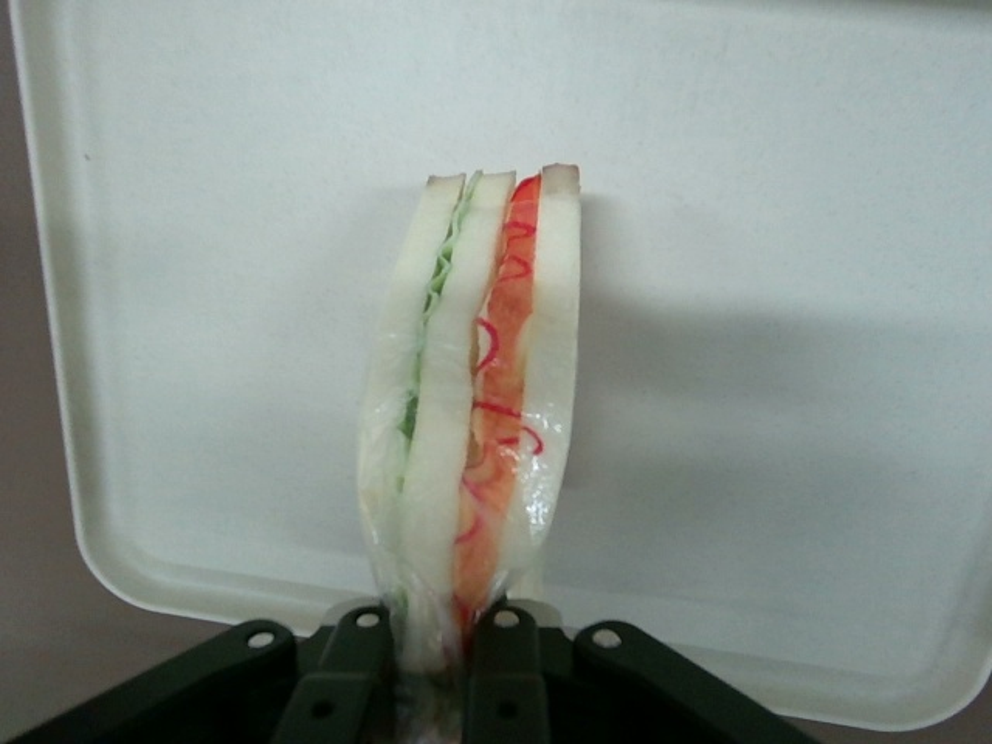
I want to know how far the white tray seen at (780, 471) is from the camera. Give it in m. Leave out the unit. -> 0.23
